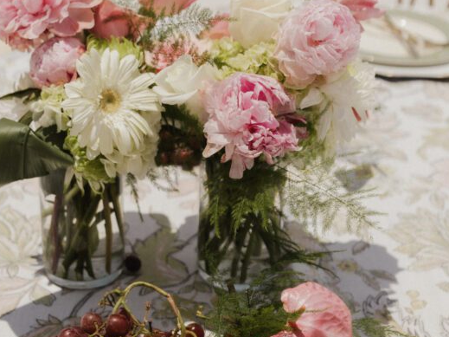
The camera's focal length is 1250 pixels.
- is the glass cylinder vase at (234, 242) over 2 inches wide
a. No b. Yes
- b
